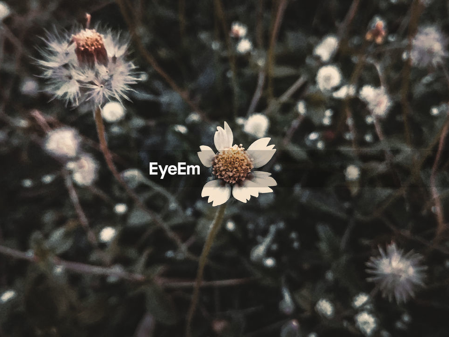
In reality, the spiky white seed puff at pixel [87, 66] is 26 millimetres wide.
The depth of the yellow-brown flower center at pixel [232, 164] is 101 millimetres.
